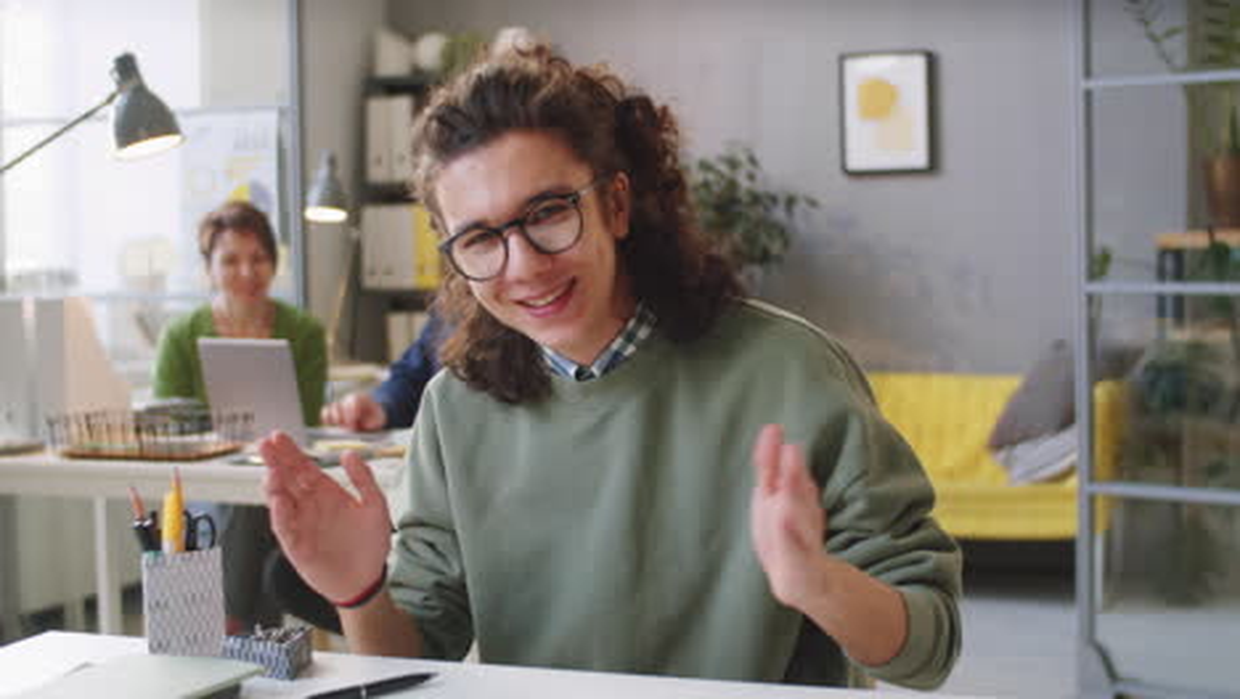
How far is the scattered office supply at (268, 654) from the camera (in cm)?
124.9
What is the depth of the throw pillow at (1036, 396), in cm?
473.0
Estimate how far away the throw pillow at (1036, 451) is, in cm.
452.3
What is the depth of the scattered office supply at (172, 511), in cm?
122.7
